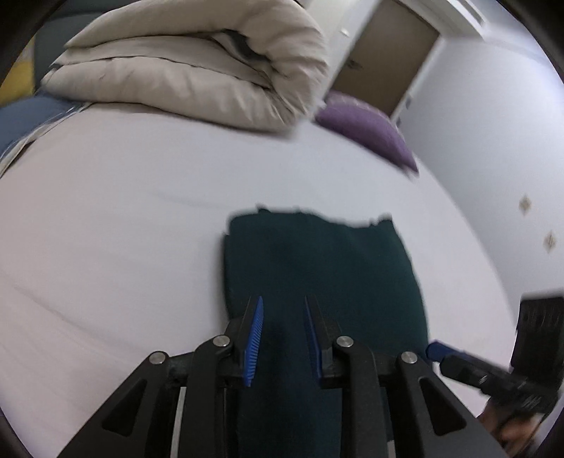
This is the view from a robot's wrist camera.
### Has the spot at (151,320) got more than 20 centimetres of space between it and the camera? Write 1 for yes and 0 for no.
0

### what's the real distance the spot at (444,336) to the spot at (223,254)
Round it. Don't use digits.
Thirty-five centimetres.

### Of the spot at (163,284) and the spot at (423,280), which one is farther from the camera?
The spot at (423,280).

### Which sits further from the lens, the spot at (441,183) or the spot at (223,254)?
The spot at (441,183).

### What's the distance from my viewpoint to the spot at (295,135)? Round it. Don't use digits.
Fifty-one centimetres.

